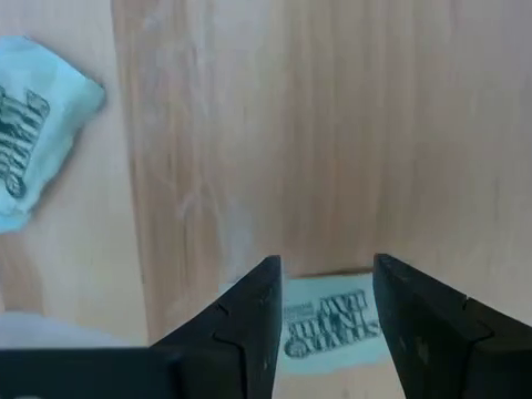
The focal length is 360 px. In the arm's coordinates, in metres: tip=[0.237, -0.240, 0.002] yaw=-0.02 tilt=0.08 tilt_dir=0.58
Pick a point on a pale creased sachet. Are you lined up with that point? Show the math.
Pale creased sachet: at (11, 132)
Spot straight below the gripper: (323, 259)
Offset right in the image: about -0.086 m
Offset up in the image: about 0.040 m
Image right, in the arm's axes = (cos(yaw), sin(yaw)) = (cos(-0.02), sin(-0.02)) = (1.000, -0.020)
Image up, in the arm's axes = (-sin(yaw), cos(yaw)) = (0.020, 1.000)
Move = offset right * image right + offset up * image up = -0.086 * (1.000, -0.020) + 0.040 * (0.020, 1.000) = (-0.085, 0.042) m
New position = tip + move = (0.237, -0.240) + (-0.085, 0.042) = (0.152, -0.198) m
Length of the move = sqrt((-0.085)^2 + 0.042^2) = 0.095 m
Lined up (within 0.02 m)? 0.095 >= 0.02, so no
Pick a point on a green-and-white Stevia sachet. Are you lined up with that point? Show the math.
Green-and-white Stevia sachet: at (329, 321)
Spot straight below the gripper: (323, 259)
Offset right in the image: about 0.002 m
Offset up in the image: about -0.022 m
Image right, in the arm's axes = (cos(yaw), sin(yaw)) = (cos(-0.02), sin(-0.02)) = (1.000, -0.020)
Image up, in the arm's axes = (-sin(yaw), cos(yaw)) = (0.020, 1.000)
Move = offset right * image right + offset up * image up = 0.002 * (1.000, -0.020) + (-0.022) * (0.020, 1.000) = (0.002, -0.022) m
New position = tip + move = (0.237, -0.240) + (0.002, -0.022) = (0.239, -0.262) m
Length of the move = sqrt(0.002^2 + (-0.022)^2) = 0.022 m
Lined up (within 0.02 m)? 0.022 >= 0.02, so no
